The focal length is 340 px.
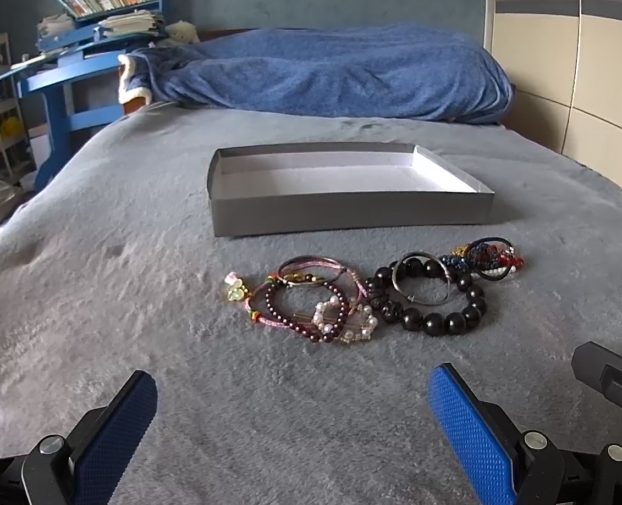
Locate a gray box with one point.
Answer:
[350,190]

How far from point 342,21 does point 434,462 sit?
2.020 m

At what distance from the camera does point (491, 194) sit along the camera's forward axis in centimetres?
32.0

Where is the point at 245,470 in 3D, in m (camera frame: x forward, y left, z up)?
(0.118, 0.027, -0.090)

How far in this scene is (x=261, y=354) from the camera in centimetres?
17.8

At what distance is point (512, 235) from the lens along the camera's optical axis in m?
0.323

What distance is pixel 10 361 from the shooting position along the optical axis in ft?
0.478

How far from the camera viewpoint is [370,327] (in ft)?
0.644

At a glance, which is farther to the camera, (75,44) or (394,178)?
(75,44)

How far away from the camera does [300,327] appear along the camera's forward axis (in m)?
0.189

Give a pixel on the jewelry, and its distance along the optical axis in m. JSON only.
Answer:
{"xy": [377, 292], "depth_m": 0.216}

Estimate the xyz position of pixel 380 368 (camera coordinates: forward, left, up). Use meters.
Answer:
(0.172, -0.038, -0.062)

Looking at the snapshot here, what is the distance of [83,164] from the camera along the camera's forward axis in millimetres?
493

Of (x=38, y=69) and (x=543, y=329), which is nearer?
(x=543, y=329)

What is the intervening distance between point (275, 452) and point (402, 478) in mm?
56

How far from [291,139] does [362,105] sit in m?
0.524

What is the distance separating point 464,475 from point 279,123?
78.2 centimetres

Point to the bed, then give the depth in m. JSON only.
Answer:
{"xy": [75, 300], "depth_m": 0.204}

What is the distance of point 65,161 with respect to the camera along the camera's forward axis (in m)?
1.533

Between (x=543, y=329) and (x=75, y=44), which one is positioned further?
(x=75, y=44)
